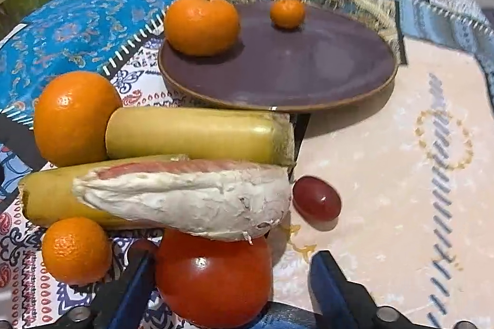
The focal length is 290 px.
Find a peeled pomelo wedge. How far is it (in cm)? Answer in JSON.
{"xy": [187, 200], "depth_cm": 8.4}
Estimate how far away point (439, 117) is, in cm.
18.0
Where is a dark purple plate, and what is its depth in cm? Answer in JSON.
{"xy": [301, 70], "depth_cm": 21.1}
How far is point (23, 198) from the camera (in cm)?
14.4
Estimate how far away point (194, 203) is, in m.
0.085
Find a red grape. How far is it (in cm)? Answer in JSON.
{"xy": [316, 199], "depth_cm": 14.0}
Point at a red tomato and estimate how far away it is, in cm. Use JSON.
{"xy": [213, 282], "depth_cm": 9.9}
